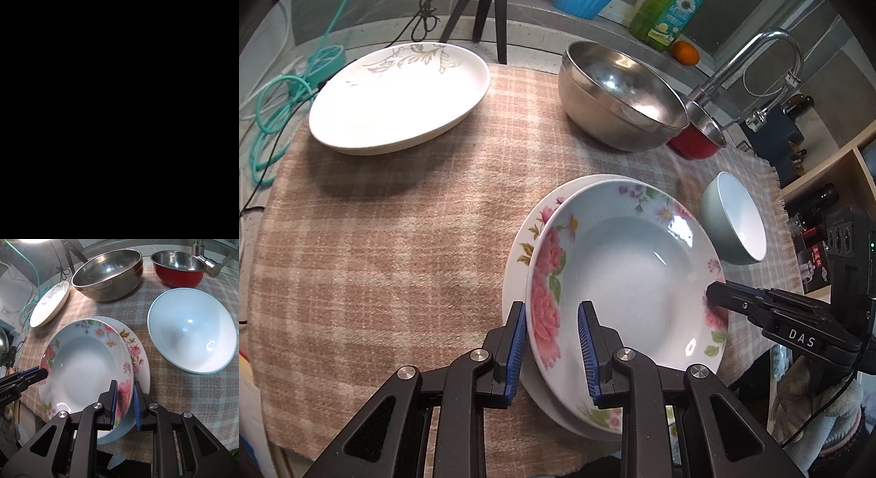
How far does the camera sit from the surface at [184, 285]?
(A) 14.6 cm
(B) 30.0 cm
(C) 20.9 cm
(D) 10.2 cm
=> A
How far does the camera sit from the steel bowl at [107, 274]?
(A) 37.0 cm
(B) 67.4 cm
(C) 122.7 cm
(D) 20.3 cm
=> D
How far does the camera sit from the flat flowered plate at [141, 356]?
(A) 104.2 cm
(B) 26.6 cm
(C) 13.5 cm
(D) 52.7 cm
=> C
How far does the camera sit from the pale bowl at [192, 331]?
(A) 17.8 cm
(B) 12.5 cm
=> B
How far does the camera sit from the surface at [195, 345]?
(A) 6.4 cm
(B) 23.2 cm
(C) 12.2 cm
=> C
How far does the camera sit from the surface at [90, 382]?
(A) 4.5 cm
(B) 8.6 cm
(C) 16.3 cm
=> C
